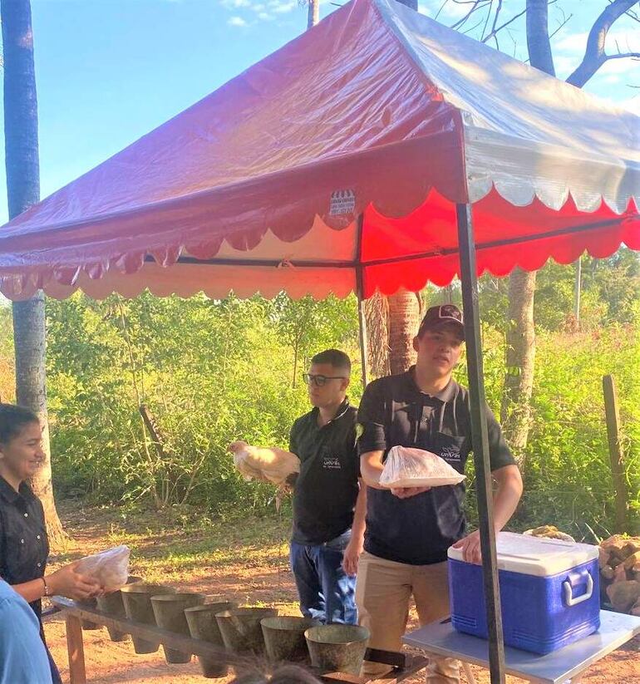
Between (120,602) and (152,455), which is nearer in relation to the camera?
(120,602)

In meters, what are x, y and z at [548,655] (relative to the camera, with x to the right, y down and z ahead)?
(0.69, 0.95, 2.06)

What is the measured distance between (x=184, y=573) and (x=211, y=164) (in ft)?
14.7

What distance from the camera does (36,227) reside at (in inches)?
129

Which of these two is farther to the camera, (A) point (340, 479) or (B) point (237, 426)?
(B) point (237, 426)

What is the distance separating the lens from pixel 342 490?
3275mm

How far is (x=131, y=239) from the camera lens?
8.87 feet

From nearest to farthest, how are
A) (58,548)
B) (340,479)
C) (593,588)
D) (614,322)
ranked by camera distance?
(593,588), (340,479), (58,548), (614,322)

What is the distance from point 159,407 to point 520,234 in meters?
5.56

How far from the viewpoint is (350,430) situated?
129 inches

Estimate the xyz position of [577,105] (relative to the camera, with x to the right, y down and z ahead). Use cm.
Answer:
(120, -110, 315)

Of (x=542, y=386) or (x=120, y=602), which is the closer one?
(x=120, y=602)

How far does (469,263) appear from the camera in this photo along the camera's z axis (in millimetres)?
1960

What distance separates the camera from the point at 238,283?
15.0ft

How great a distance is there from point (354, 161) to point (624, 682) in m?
3.50

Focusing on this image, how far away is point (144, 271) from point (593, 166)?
109 inches

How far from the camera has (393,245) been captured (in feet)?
14.8

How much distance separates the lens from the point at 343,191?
6.82ft

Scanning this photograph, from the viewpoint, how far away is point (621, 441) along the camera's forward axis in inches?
223

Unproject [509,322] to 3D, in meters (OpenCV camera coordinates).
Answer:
(2.03, -0.21, 7.26)

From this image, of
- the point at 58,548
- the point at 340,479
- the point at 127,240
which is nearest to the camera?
the point at 127,240

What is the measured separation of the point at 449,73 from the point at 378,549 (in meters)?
1.87

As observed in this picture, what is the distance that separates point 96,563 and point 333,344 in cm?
602
